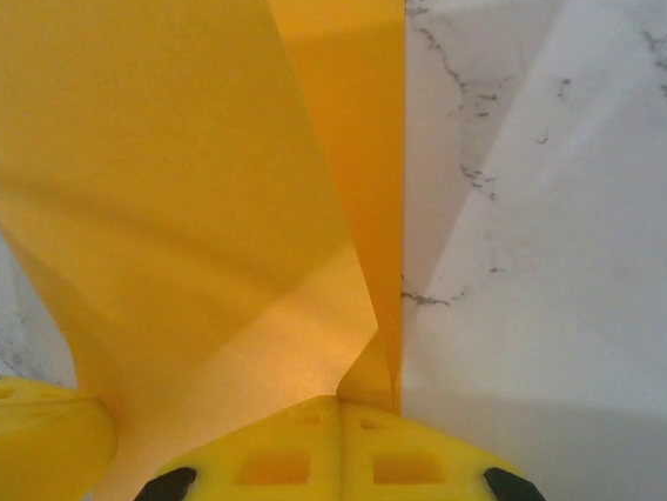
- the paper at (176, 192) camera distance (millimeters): 94
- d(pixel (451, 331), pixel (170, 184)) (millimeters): 62
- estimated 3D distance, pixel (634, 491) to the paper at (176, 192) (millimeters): 90
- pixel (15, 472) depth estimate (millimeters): 97
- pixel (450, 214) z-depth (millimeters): 63
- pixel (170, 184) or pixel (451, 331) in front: pixel (451, 331)
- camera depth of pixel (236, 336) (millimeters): 96
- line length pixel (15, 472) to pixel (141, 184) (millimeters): 65
